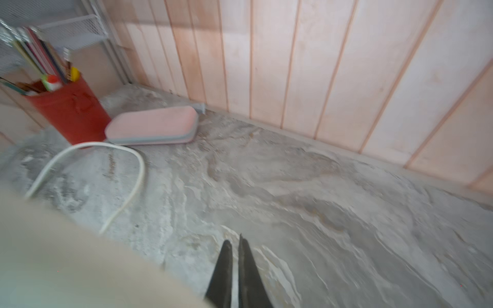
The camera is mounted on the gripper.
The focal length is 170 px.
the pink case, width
About 7.0 cm.
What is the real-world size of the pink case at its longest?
About 18.1 cm.
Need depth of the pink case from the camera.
About 33.0 cm.
